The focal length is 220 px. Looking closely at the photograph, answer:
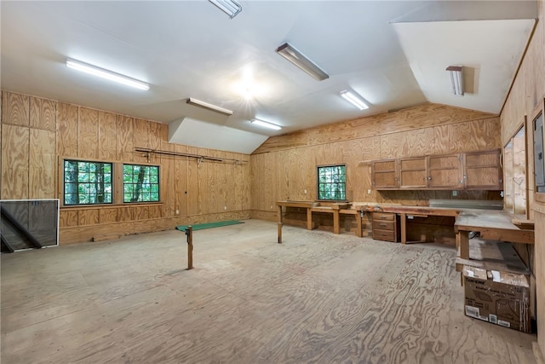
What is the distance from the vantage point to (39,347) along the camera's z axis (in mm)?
1860

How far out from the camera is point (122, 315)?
232cm

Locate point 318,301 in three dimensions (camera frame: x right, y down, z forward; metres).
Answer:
(0.53, 1.37, 2.58)

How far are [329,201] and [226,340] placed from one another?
18.5 feet

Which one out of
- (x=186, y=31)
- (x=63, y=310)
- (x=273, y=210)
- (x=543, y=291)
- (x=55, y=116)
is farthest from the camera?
(x=273, y=210)

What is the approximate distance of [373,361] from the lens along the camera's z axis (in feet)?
5.49

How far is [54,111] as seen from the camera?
5.18 meters

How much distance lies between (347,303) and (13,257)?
5.98m

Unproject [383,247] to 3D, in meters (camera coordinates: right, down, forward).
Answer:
(2.39, 1.41, 4.81)

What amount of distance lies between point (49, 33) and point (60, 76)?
1.46m

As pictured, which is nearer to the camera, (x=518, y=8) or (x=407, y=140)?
(x=518, y=8)

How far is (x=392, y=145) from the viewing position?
584 centimetres

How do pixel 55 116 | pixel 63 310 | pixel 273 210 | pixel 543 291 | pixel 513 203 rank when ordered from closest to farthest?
pixel 543 291, pixel 63 310, pixel 513 203, pixel 55 116, pixel 273 210

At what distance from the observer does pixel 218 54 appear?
3.36m

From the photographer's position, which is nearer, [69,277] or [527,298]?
[527,298]

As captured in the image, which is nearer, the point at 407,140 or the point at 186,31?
the point at 186,31

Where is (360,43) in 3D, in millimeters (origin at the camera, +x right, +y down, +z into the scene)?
(1231, -1926, 3131)

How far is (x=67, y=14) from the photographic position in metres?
2.61

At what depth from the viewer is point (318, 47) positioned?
3.21 meters

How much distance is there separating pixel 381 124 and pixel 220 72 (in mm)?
4396

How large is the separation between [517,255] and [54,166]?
8685mm

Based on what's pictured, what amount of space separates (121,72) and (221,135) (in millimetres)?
3987

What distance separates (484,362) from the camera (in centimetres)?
166
